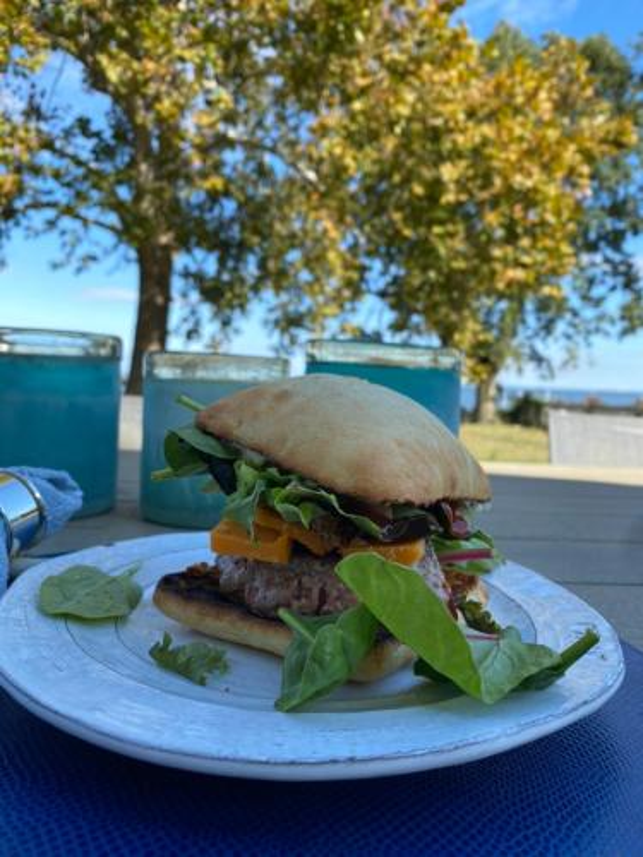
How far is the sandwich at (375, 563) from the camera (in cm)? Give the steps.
Edge pixels: (192, 630), (596, 633)
Real size ~ 15.0 cm
Size in pixels = sqrt((596 - 192)**2 + (633 - 630)**2) = 404 px
Focal length ~ 700 px
Depth = focal length * real size / size in pixels = 700 * 15.0 / 404 = 26.0 cm
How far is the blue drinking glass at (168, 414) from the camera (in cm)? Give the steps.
Edge pixels: (207, 352), (207, 529)
Real size ~ 10.0 cm
Size in pixels = 529 - 352 = 177 px
Depth = focal length * real size / size in pixels = 700 * 10.0 / 177 = 39.5 cm
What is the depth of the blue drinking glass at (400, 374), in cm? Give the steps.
Edge pixels: (307, 342), (461, 406)
Real size ~ 9.4 cm
Size in pixels = sqrt((461 - 307)**2 + (406 - 342)**2) = 167 px
Depth = focal length * real size / size in pixels = 700 * 9.4 / 167 = 39.4 cm
